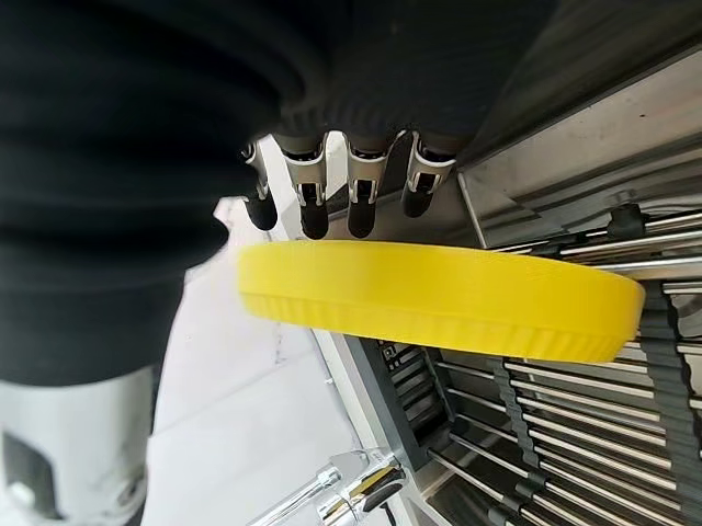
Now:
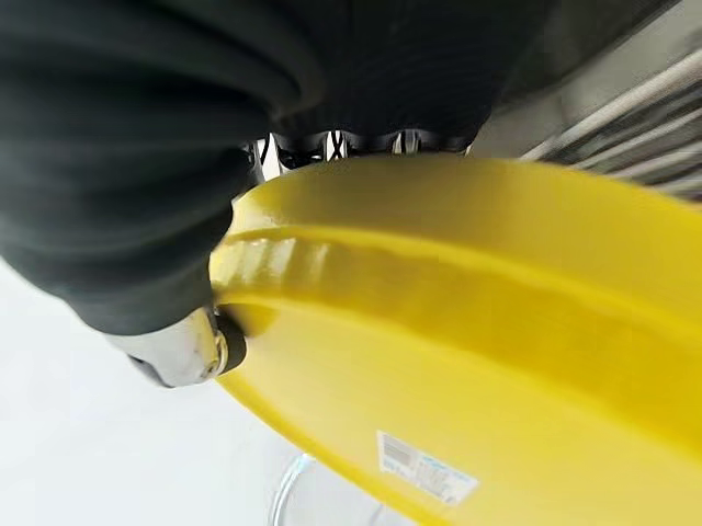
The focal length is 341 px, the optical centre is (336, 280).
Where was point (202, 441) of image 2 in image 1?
out of view
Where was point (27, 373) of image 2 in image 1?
out of view
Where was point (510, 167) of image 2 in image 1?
moved
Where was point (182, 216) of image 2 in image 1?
on the gripper
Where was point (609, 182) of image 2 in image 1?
moved
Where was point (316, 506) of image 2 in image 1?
out of view
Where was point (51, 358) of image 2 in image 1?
out of view
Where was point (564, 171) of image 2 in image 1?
moved
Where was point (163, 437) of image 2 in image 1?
out of view
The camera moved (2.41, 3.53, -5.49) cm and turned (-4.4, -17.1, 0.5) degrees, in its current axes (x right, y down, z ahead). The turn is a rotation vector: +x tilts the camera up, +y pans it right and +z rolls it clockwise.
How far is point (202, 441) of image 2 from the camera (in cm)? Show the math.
In image 1: out of view, so can't triangulate
Depth by eye ≈ 48.7 cm
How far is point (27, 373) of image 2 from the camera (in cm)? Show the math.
In image 1: out of view, so can't triangulate
Depth by eye ≈ 45.9 cm
